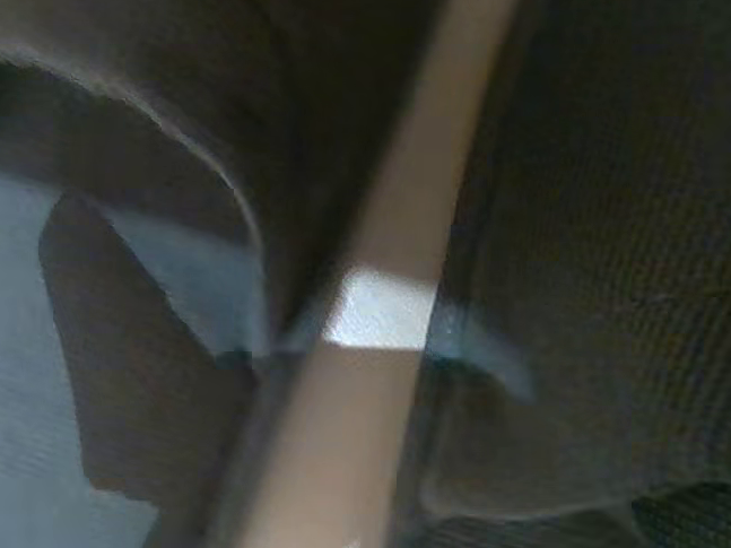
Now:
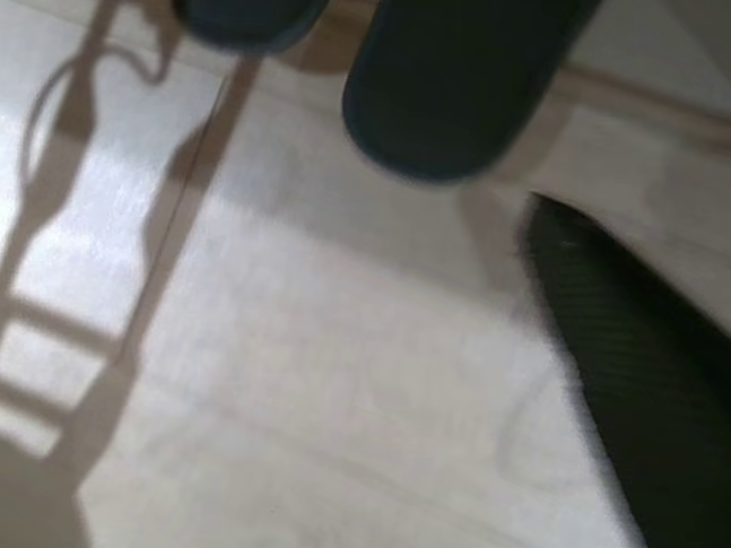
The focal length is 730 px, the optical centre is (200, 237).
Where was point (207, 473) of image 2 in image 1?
out of view
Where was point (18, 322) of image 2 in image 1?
out of view
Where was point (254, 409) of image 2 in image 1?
out of view
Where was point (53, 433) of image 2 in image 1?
out of view
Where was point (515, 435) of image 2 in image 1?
out of view
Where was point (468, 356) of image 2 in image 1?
out of view
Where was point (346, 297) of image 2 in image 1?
out of view
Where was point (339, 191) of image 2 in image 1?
out of view
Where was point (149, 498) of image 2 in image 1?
out of view
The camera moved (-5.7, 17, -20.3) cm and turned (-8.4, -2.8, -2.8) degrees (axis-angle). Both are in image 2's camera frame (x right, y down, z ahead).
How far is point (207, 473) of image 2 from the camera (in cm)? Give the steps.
Match in image 1: out of view, so can't triangulate
Depth by eye ≈ 47.1 cm
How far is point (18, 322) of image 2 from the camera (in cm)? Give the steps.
Match in image 1: out of view, so can't triangulate
Depth by eye ≈ 49.3 cm
